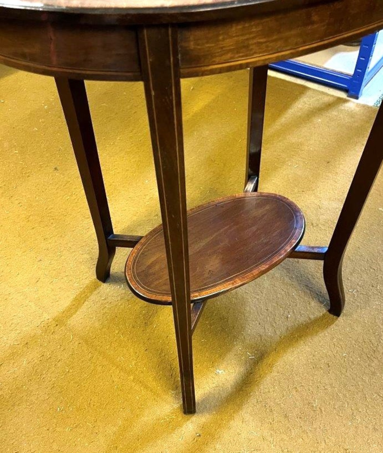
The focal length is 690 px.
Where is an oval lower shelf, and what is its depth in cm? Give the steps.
Position in the image: (220, 246)
Edges: (128, 283), (302, 214)
Size in pixels = sqrt((302 - 128)**2 + (283 - 214)**2) = 187 px
True size ~ 38.0 cm
Depth = focal length * true size / size in pixels = 690 * 38.0 / 187 = 140.2 cm
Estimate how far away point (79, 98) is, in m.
1.27
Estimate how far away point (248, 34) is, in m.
0.91
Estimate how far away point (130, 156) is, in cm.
190.6
